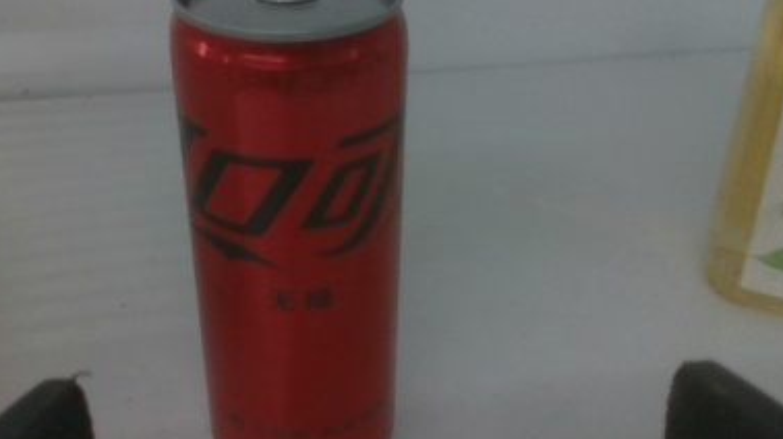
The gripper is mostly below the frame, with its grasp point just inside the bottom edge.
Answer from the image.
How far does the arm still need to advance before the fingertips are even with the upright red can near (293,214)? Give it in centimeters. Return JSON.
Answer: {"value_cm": 10}
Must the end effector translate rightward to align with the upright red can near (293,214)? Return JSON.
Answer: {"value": false}
